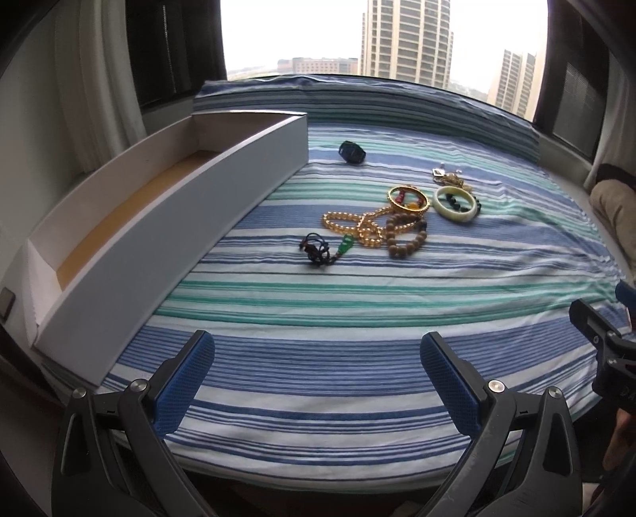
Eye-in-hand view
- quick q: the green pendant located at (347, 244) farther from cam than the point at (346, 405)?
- Yes.
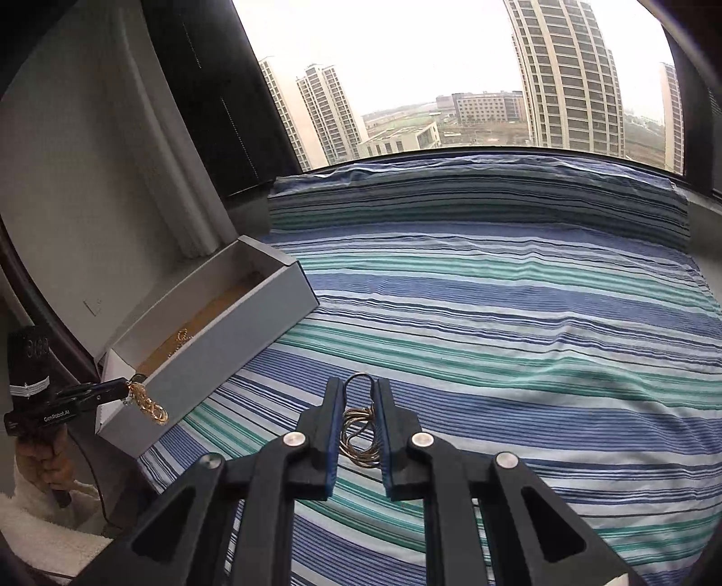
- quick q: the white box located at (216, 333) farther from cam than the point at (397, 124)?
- No.
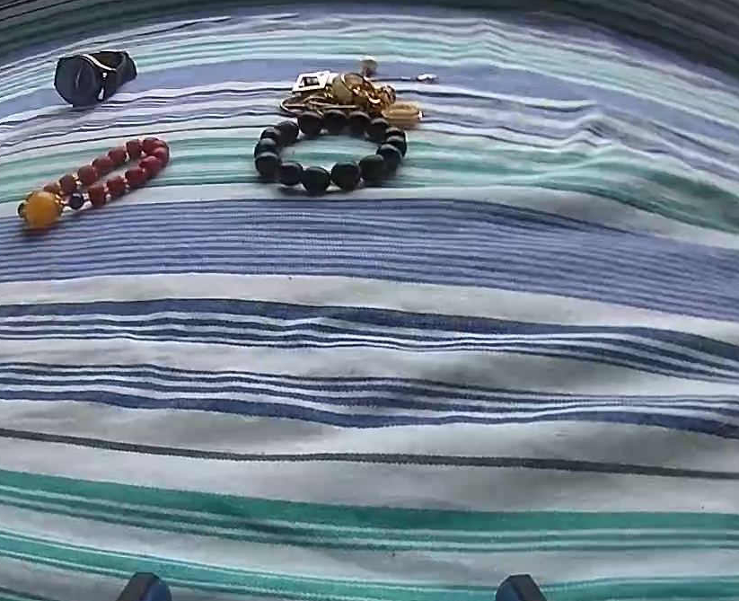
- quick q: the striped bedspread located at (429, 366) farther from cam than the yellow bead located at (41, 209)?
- No.
